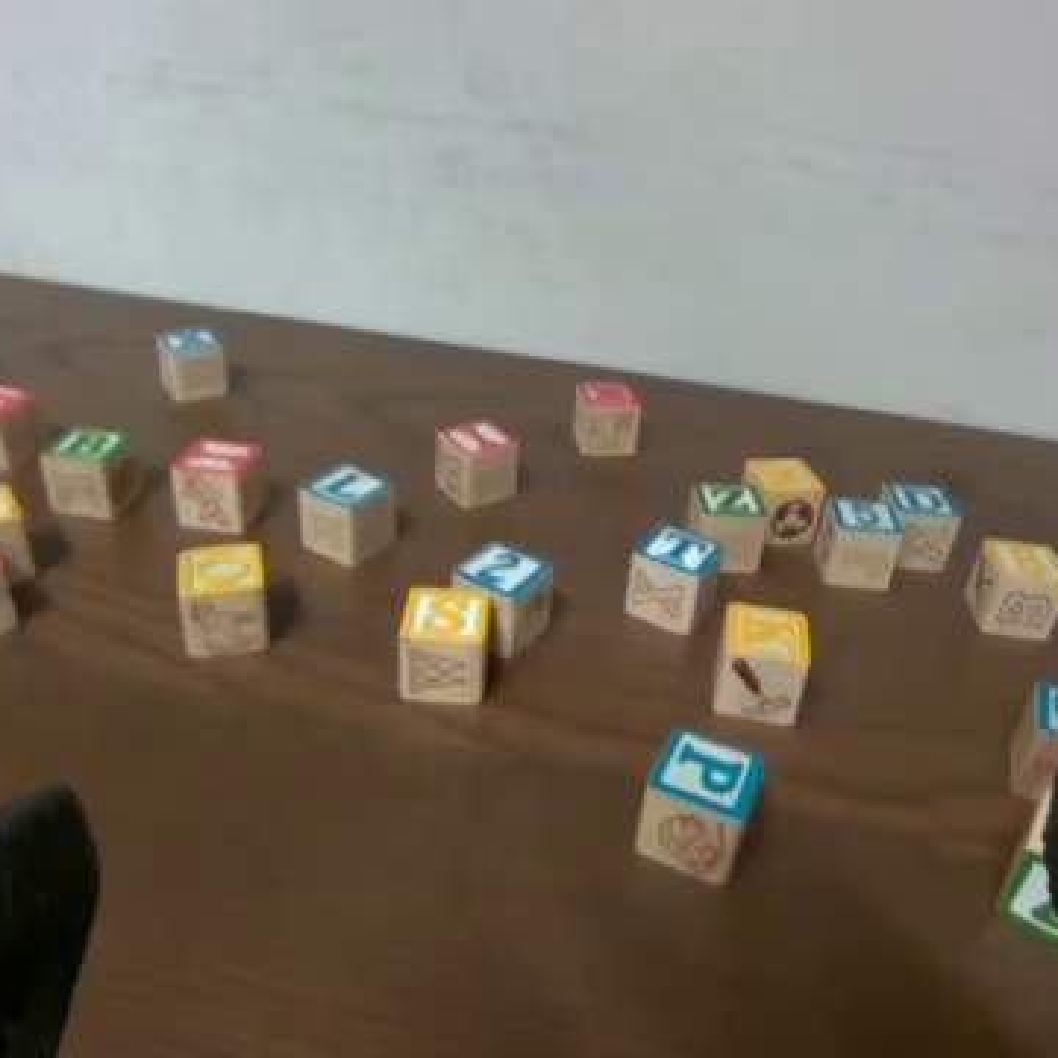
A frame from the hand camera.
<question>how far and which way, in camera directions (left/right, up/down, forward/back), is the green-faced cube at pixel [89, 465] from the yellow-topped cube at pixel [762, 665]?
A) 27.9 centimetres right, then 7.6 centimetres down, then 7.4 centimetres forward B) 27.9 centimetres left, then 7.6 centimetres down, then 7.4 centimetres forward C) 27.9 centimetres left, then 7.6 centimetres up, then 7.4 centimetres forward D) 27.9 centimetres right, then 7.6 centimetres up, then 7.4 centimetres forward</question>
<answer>C) 27.9 centimetres left, then 7.6 centimetres up, then 7.4 centimetres forward</answer>
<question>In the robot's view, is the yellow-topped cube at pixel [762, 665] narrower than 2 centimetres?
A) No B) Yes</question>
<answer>A) No</answer>
